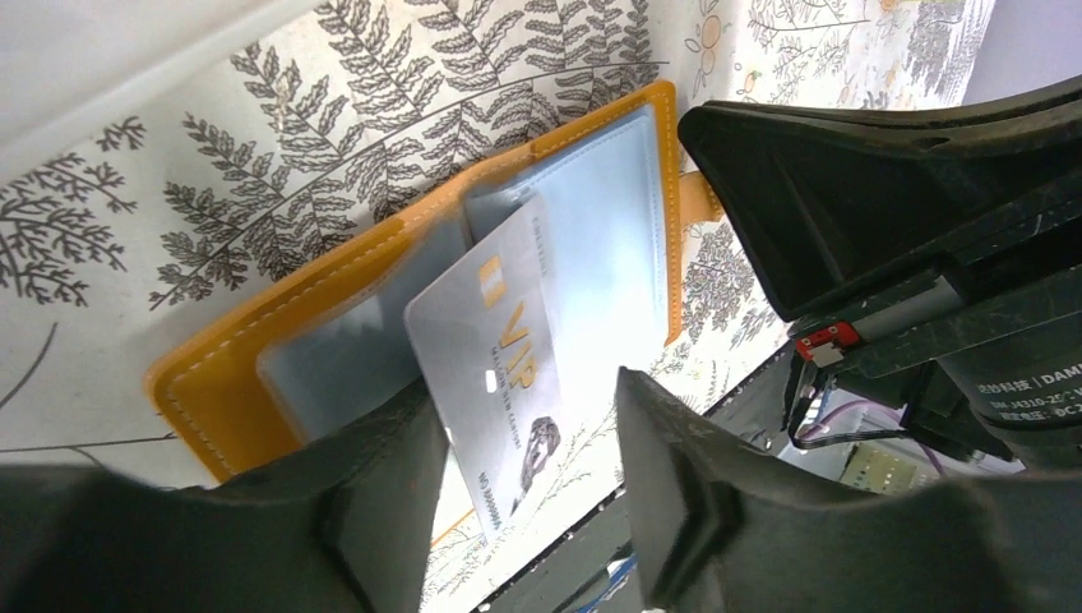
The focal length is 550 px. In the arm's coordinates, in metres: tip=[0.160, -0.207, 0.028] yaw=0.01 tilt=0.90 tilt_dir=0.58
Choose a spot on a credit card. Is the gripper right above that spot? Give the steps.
Credit card: pixel (479, 328)
Spot straight below the gripper: (516, 371)
Offset right in the image ~ -0.013 m
Offset up in the image ~ 0.018 m
Image right, in the arm's axes = (cos(yaw), sin(yaw)) = (cos(0.01), sin(0.01)) = (1.000, 0.010)
Image up, in the arm's axes = (-sin(yaw), cos(yaw)) = (-0.010, 1.000)
Move = offset right * image right + offset up * image up = -0.013 * (1.000, 0.010) + 0.018 * (-0.010, 1.000) = (-0.013, 0.018) m
New position = tip + move = (0.160, -0.207) + (-0.013, 0.018) = (0.147, -0.189) m
Distance to move = sqrt((-0.013)**2 + 0.018**2) = 0.022 m
Lined up (within 0.02 m)? 0.022 >= 0.02, so no
